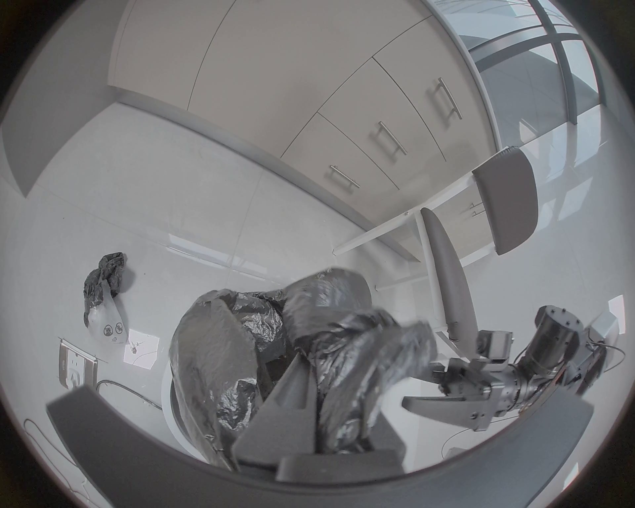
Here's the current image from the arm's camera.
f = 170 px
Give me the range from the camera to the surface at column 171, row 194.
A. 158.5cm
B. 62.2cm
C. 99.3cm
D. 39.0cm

D

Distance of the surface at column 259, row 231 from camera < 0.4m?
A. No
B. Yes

A

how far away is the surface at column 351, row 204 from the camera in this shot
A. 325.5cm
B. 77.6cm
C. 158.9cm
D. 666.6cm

B

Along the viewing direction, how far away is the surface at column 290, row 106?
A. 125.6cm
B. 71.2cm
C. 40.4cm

C

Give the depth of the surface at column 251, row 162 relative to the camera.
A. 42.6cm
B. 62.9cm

B

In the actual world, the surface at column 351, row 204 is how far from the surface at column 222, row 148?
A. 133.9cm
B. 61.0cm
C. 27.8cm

B

